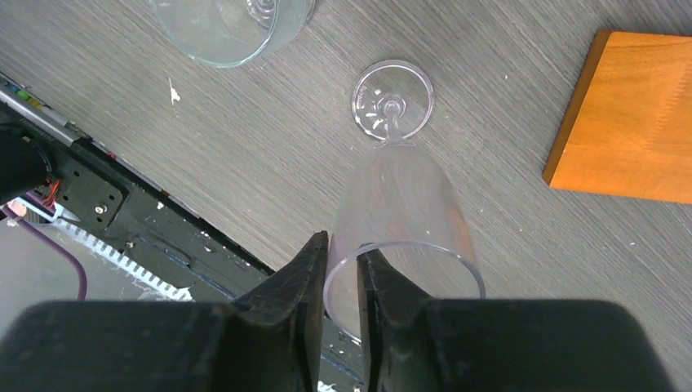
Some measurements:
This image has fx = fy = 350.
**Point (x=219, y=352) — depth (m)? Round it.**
0.04 m

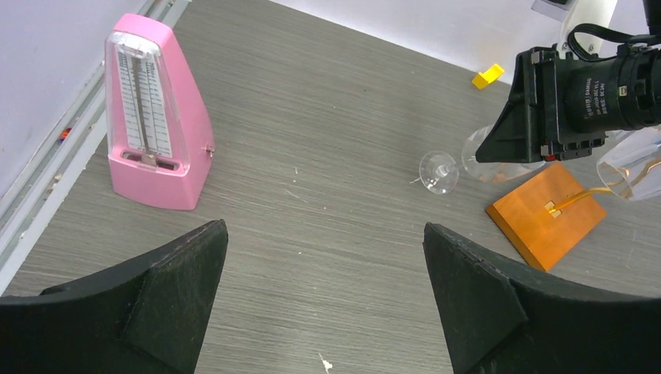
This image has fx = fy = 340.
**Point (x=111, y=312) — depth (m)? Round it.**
0.07 m

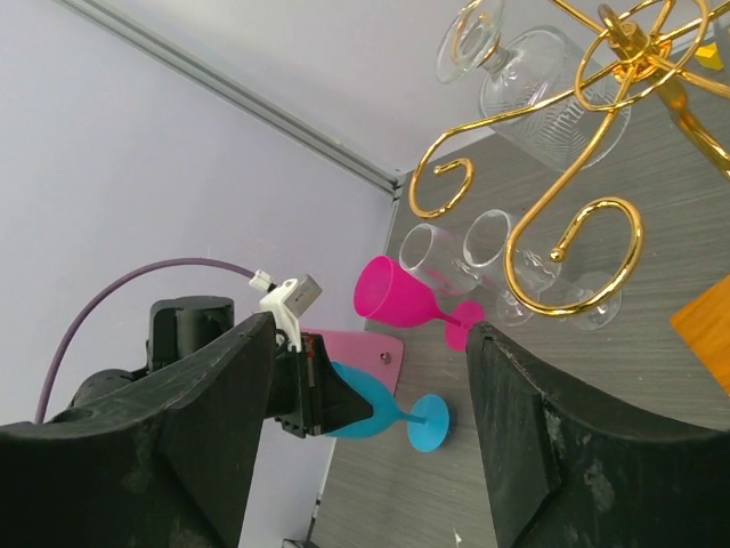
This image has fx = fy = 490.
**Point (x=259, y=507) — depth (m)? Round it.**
0.85 m

